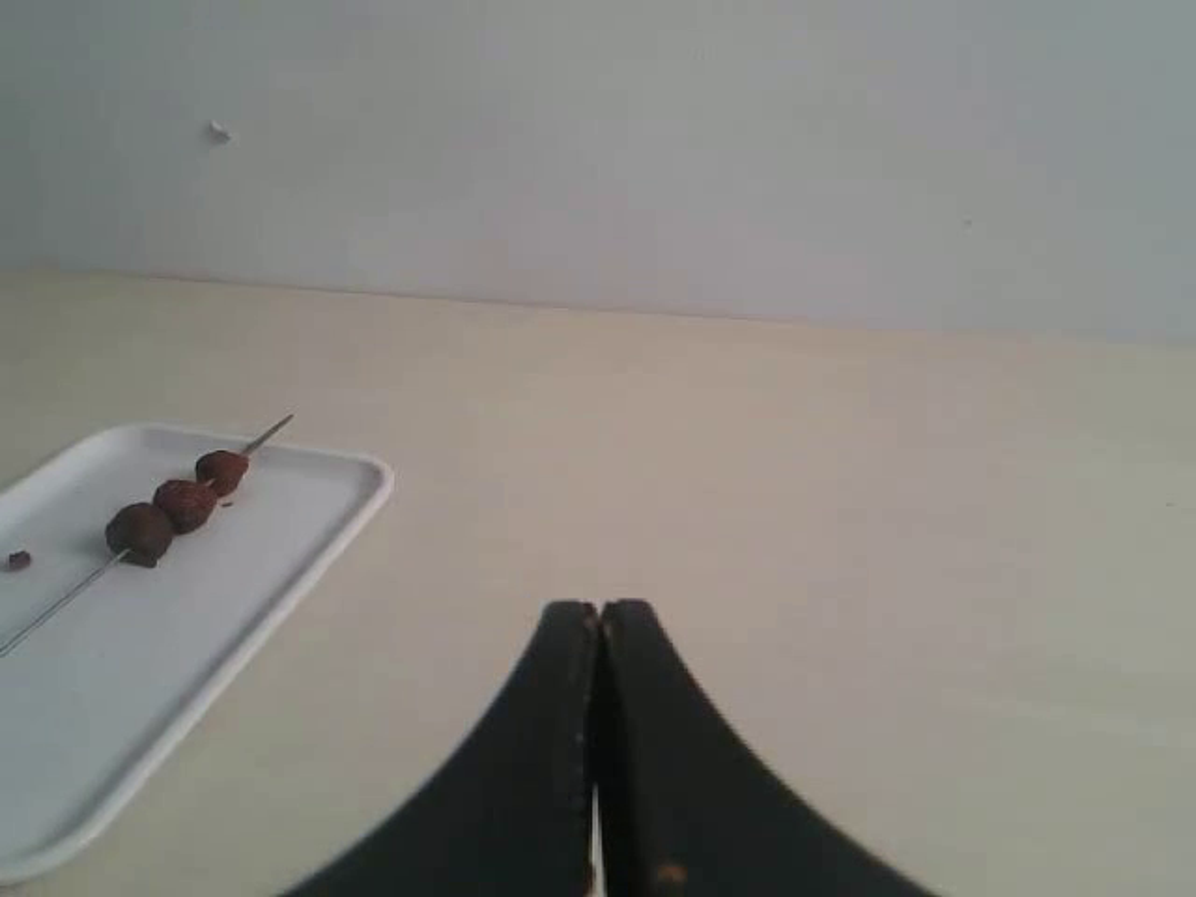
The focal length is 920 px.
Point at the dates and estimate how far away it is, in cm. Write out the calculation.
Position in the image: (180, 507)
Endpoints: (169, 480), (204, 524)
Size in the image = √((204 − 169)² + (524 − 480)²) = 56 px
True size ≈ 2.8 cm
Depth = focal length × true size / size in the image = 920 × 2.8 / 56 = 46.0 cm
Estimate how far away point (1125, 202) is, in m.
0.577
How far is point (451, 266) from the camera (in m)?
0.722
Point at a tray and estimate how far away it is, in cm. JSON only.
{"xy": [283, 563], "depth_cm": 44.3}
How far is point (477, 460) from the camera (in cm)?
52.2
